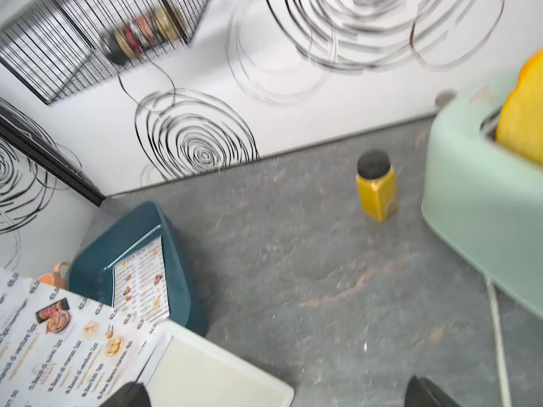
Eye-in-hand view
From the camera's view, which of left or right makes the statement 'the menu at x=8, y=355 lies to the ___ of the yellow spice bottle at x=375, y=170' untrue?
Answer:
right
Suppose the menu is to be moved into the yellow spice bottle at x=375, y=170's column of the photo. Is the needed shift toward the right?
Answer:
yes
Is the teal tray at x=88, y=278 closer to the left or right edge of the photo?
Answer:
left
